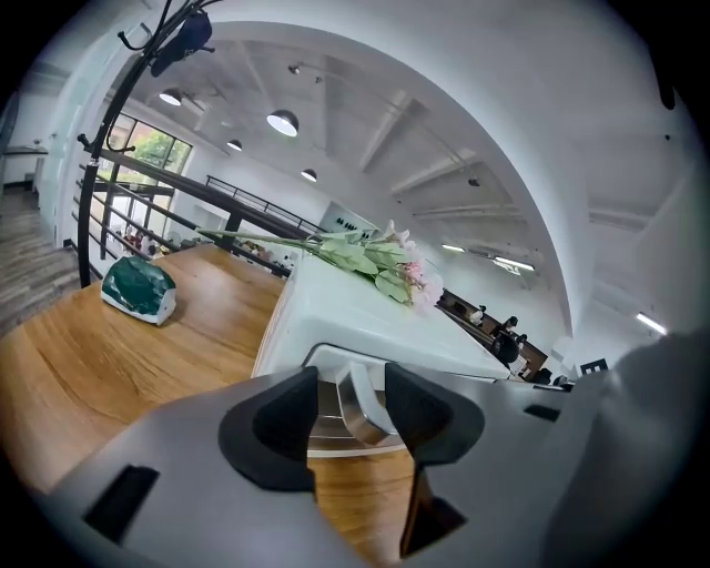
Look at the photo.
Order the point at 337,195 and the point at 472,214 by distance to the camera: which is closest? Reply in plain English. The point at 472,214 sits closer.
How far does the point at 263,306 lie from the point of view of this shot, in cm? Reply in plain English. It's roughly 51cm from the lens.
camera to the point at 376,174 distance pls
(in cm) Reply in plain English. Around 520cm.
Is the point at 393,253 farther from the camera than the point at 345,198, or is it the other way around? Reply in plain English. My answer is the point at 345,198.
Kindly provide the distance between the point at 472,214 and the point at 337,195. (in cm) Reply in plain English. Approximately 468cm.
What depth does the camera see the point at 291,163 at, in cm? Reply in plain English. Close to 515cm.
